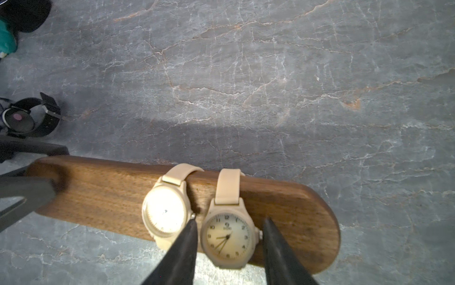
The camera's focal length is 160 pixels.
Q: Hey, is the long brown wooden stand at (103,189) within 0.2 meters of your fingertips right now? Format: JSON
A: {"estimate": true}
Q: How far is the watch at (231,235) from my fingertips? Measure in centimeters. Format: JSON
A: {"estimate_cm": 1.4}
